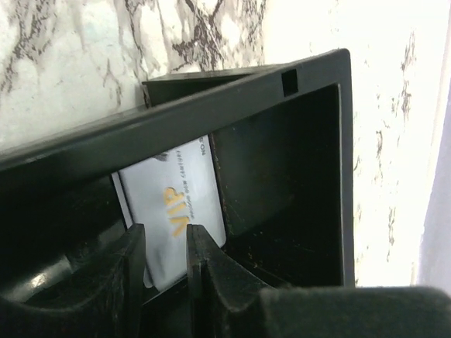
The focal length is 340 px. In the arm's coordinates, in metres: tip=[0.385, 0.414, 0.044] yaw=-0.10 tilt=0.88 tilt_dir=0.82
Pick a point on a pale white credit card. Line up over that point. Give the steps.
Pale white credit card: at (169, 191)
Going straight down, the gripper lands at: (144, 219)
Gap right in the picture ≈ 0.015 m
Gap up in the picture ≈ 0.012 m
Picture right, in the arm's axes = (cos(yaw), sin(yaw)) = (cos(-0.10), sin(-0.10)) = (0.995, -0.100)
Picture up, in the arm's axes = (-sin(yaw), cos(yaw)) = (0.100, 0.995)
Move = gap right · picture right + gap up · picture up = 0.015 · (0.995, -0.100) + 0.012 · (0.100, 0.995) = (0.016, 0.010) m
Target = tip + move = (0.385, 0.414) + (0.016, 0.010) = (0.401, 0.424) m
Distance to move = √(0.016² + 0.010²) = 0.019 m
Lined up before the move (within 0.02 m)? 0.019 < 0.02, so yes
